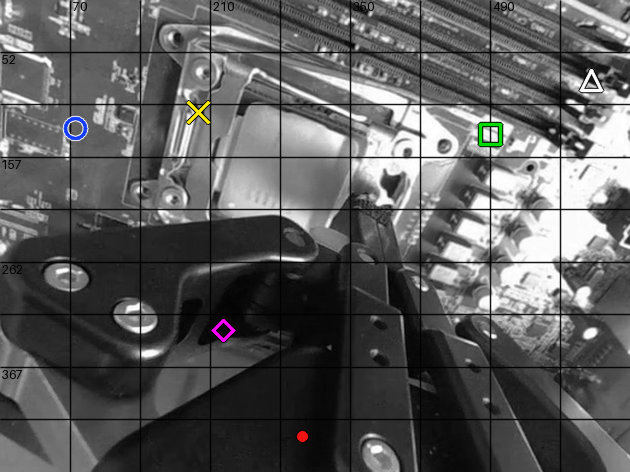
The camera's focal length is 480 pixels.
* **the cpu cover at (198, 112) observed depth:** 15.9cm
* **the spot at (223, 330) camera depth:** 10.6cm
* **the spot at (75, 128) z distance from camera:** 16.9cm
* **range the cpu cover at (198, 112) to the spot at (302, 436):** 11.9cm
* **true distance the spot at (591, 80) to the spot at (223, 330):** 13.2cm
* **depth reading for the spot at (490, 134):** 16.1cm
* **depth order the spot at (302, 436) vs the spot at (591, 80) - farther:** the spot at (591, 80)
